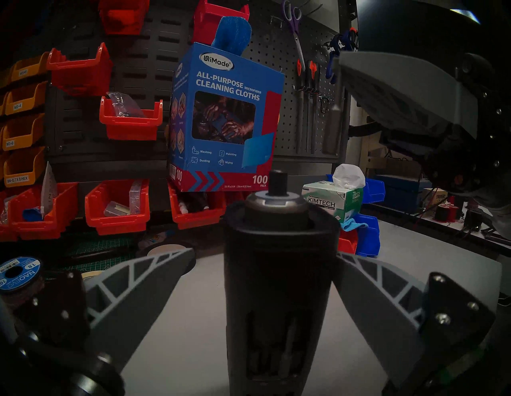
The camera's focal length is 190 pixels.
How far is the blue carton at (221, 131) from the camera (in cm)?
32.3
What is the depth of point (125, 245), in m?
0.408
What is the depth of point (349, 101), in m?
0.722
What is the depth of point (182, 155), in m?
0.319
